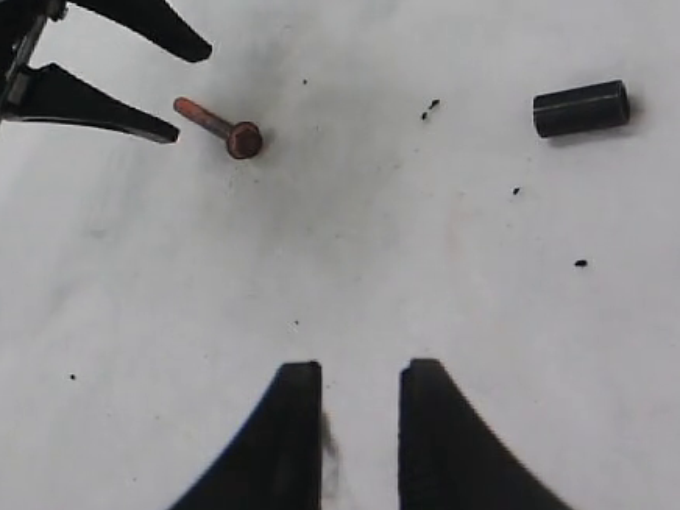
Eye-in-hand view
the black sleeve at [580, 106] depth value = 0.298 m
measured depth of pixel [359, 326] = 0.347 m
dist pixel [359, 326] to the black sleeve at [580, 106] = 0.134 m
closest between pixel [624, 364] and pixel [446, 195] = Pixel [624, 364]
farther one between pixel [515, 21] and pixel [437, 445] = Pixel [515, 21]
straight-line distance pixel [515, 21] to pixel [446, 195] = 0.087 m
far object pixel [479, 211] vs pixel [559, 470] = Pixel [479, 211]
